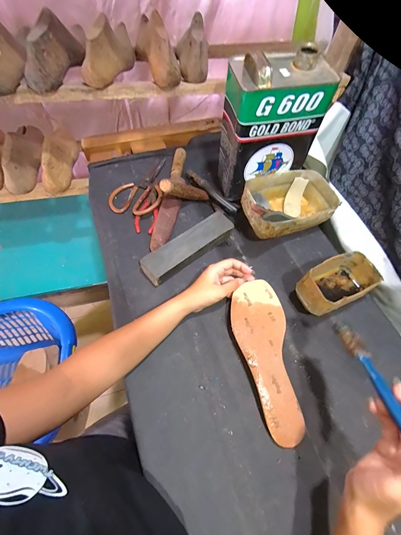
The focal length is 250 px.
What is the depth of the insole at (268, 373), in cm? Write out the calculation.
Opposite edges: (245, 282), (298, 444)
Real size: about 26.4 cm
Size in pixels = sqrt((298 - 245)^2 + (444 - 282)^2) = 170 px
Depth = focal length * real size / size in pixels = 250 * 26.4 / 170 = 38.8 cm
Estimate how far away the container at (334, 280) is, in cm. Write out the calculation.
Opposite edges: (301, 303), (371, 262)
Real size: about 14.5 cm
Size in pixels = sqrt((371 - 301)^2 + (303 - 262)^2) = 81 px
Depth = focal length * real size / size in pixels = 250 * 14.5 / 81 = 44.8 cm
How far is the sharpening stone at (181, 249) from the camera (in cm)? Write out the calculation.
Opposite edges: (145, 275), (228, 218)
Real size: about 19.5 cm
Size in pixels = sqrt((228 - 145)^2 + (275 - 218)^2) = 101 px
Depth = focal length * real size / size in pixels = 250 * 19.5 / 101 = 48.3 cm
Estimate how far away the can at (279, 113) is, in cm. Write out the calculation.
Opposite edges: (239, 55), (239, 200)
Real size: about 28.7 cm
Size in pixels = 200 - 55 = 145 px
Depth = focal length * real size / size in pixels = 250 * 28.7 / 145 = 49.5 cm
